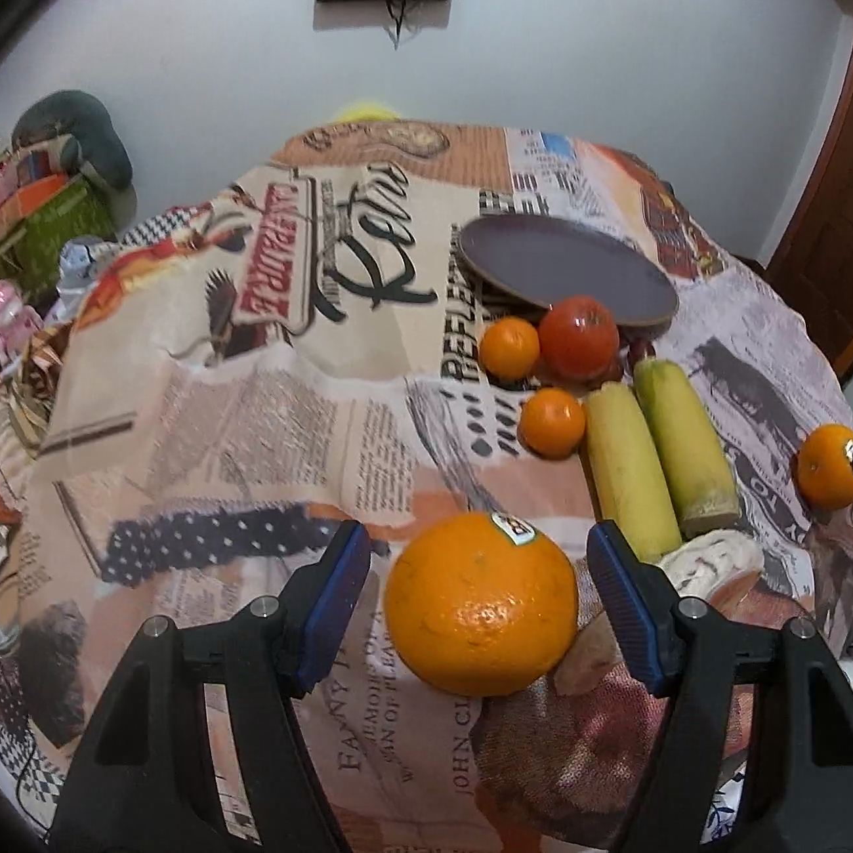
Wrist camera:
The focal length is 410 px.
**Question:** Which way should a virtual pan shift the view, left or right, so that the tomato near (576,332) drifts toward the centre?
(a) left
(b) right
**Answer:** (b)

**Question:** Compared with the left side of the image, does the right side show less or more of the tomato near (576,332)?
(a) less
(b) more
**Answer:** (b)

